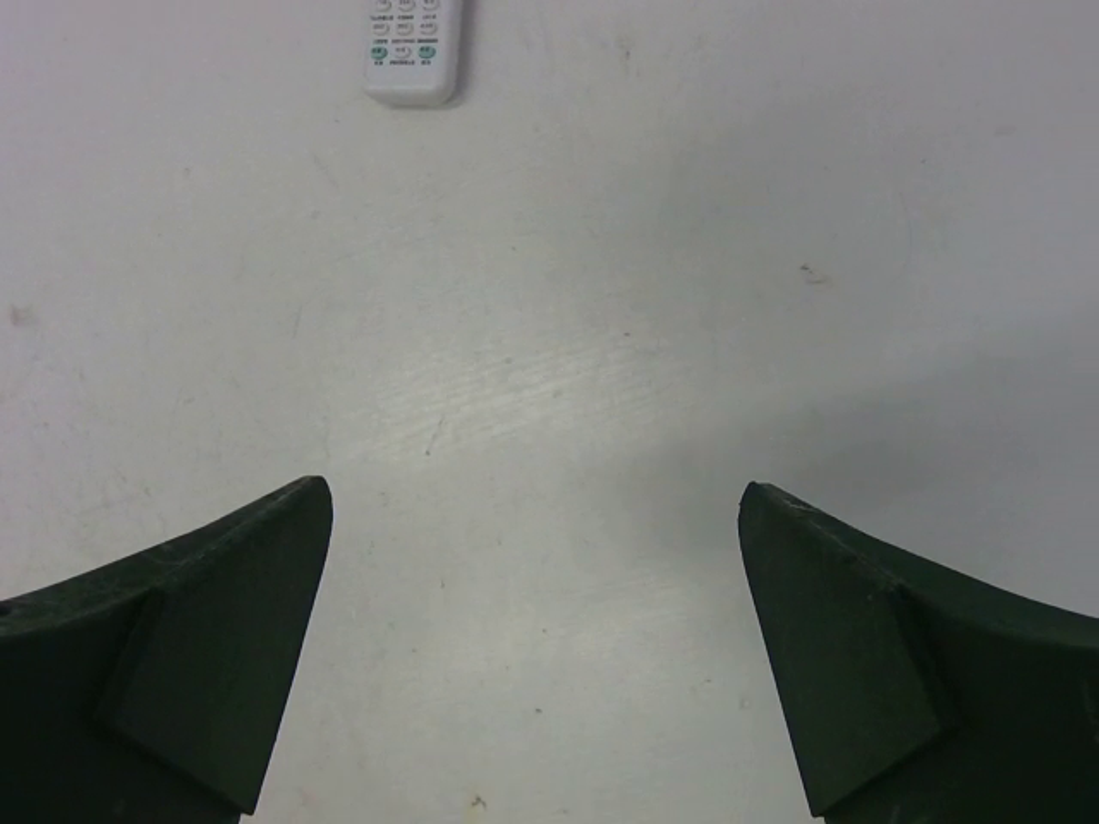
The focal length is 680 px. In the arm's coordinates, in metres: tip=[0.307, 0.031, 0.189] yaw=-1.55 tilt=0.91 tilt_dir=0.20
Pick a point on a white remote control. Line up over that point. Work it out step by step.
White remote control: at (414, 33)
Going straight down, the gripper lands at: (623, 456)
Gap right in the picture ≈ -0.107 m
Gap up in the picture ≈ 0.217 m
Picture right, in the arm's axes = (cos(yaw), sin(yaw)) = (cos(-1.55), sin(-1.55)) = (0.021, -1.000)
Picture up, in the arm's axes = (-sin(yaw), cos(yaw)) = (1.000, 0.021)
Move = gap right × picture right + gap up × picture up = -0.107 × (0.021, -1.000) + 0.217 × (1.000, 0.021) = (0.215, 0.112) m
Goal = tip + move = (0.307, 0.031) + (0.215, 0.112) = (0.522, 0.143) m
Length of the move = √(0.215² + 0.112²) = 0.242 m
Lined up before the move (within 0.02 m)? 0.242 ≥ 0.02, so no
